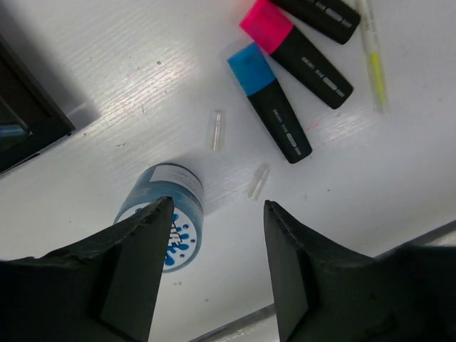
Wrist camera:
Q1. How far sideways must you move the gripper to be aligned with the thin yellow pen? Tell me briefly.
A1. About 13.5 cm to the right, I think.

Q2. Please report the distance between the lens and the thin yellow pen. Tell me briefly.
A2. It's 23.7 cm away.

